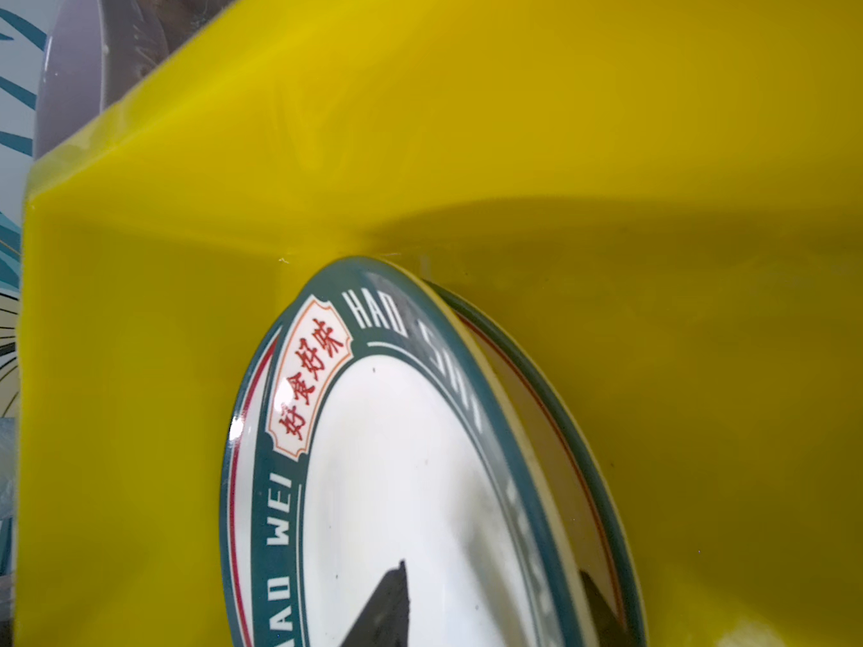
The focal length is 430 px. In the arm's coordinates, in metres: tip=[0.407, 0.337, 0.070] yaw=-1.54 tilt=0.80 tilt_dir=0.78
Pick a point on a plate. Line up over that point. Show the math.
Plate: pixel (383, 466)
Going straight down, the gripper lands at: (518, 562)
Gap right in the image: about -0.059 m
Gap up in the image: about 0.016 m
Image right, in the arm's axes = (cos(yaw), sin(yaw)) = (cos(-1.54), sin(-1.54)) = (0.031, -1.000)
Image up, in the arm's axes = (-sin(yaw), cos(yaw)) = (1.000, 0.031)
Move = gap right * image right + gap up * image up = -0.059 * (0.031, -1.000) + 0.016 * (1.000, 0.031) = (0.014, 0.059) m
Target = tip + move = (0.407, 0.337) + (0.014, 0.059) = (0.421, 0.396) m
Length of the move = sqrt(0.014^2 + 0.059^2) = 0.061 m
Lined up already (within 0.02 m)? 0.061 >= 0.02, so no
